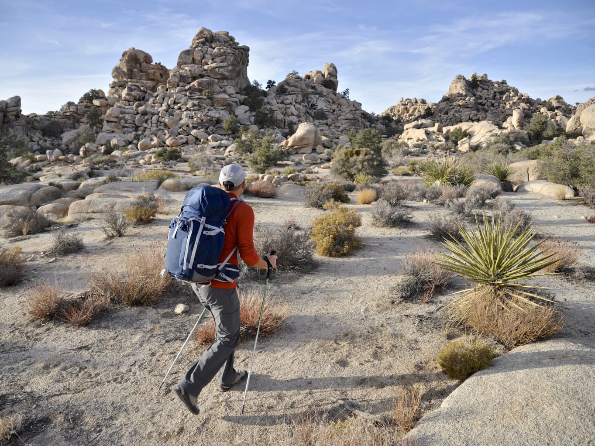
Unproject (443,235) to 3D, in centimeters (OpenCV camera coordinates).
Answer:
(368, 31, 902)

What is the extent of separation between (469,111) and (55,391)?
7239 centimetres

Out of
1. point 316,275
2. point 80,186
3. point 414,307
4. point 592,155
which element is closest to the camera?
point 414,307

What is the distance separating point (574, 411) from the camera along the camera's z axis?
2867mm

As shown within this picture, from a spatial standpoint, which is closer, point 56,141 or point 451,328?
point 451,328

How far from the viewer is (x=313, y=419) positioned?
138 inches

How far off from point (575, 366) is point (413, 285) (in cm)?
279

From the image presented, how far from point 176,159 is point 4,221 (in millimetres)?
22903

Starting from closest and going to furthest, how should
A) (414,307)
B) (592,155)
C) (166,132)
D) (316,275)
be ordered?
(414,307)
(316,275)
(592,155)
(166,132)

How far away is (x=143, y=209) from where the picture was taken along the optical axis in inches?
444

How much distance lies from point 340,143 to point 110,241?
114 feet

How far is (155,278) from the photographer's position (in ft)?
20.2

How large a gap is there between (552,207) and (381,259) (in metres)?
8.05

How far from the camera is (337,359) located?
4461 mm

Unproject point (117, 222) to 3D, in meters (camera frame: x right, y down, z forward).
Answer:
(-5.07, -0.01, 9.97)

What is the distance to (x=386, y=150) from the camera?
34.5 m

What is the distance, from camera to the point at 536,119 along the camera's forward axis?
45754 millimetres

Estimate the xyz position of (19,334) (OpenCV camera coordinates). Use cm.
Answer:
(-399, 161, 506)

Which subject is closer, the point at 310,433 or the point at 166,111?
the point at 310,433

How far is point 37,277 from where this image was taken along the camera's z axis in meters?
7.17

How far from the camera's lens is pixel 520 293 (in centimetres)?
467

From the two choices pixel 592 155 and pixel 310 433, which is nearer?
pixel 310 433

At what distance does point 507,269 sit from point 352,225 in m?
4.71
